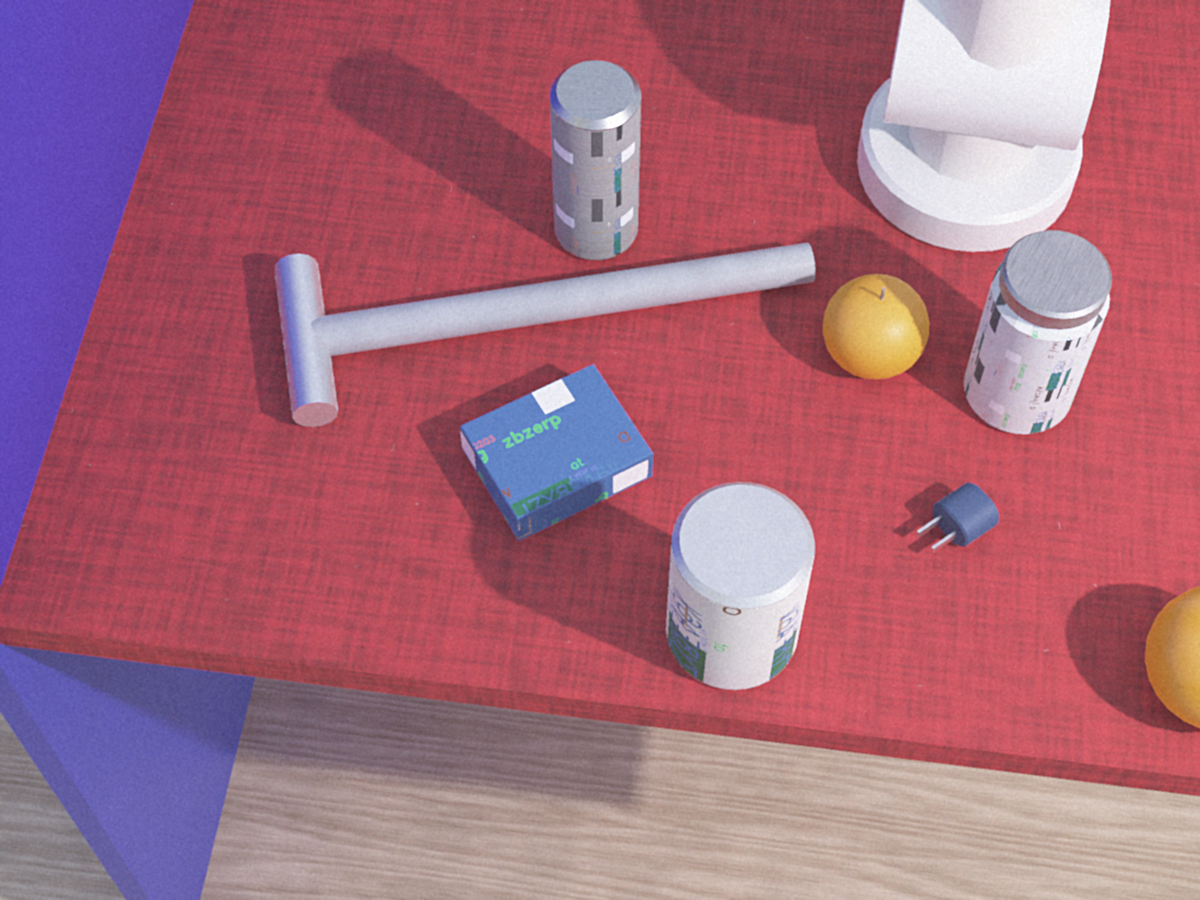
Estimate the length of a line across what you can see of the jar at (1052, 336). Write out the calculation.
Physical size ≈ 6.3 cm
Edge pixels: (983, 313), (1091, 350)
Apparent size = √((1091 − 983)² + (350 − 313)²) = 114 px
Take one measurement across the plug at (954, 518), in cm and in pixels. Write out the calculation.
Physical size ≈ 3.0 cm
Edge pixels: (941, 499), (970, 542)
Apparent size = √((970 − 941)² + (542 − 499)²) = 52 px
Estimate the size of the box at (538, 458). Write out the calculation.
Physical size ≈ 9.3 cm
Edge pixels: (485, 485), (627, 416)
Apparent size = √((627 − 485)² + (485 − 416)²) = 158 px
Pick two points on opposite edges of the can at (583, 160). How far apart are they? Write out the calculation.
Physical size ≈ 5.1 cm
Edge pixels: (552, 160), (638, 160)
Apparent size = 638 − 552 = 86 px
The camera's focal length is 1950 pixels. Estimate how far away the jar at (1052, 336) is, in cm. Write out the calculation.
Depth = focal length × physical size / apparent size = 1950 × 6.3 / 114 = 107.8 cm
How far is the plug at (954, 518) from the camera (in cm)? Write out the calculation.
Depth = focal length × physical size / apparent size = 1950 × 3.0 / 52 = 112.5 cm
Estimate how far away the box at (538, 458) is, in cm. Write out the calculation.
Depth = focal length × physical size / apparent size = 1950 × 9.3 / 158 = 114.8 cm
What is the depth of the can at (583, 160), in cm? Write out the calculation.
Depth = focal length × physical size / apparent size = 1950 × 5.1 / 86 = 115.6 cm
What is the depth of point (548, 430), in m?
1.137
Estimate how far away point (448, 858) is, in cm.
167.6
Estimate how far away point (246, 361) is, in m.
1.195
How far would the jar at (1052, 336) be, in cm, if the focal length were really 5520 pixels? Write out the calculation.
Depth = focal length × physical size / apparent size = 5520 × 6.3 / 114 = 305.1 cm
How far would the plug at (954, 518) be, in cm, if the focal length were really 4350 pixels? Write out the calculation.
Depth = focal length × physical size / apparent size = 4350 × 3.0 / 52 = 251.0 cm
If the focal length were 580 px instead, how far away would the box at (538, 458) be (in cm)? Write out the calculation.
Depth = focal length × physical size / apparent size = 580 × 9.3 / 158 = 34.1 cm
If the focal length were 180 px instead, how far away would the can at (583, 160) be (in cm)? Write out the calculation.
Depth = focal length × physical size / apparent size = 180 × 5.1 / 86 = 10.7 cm
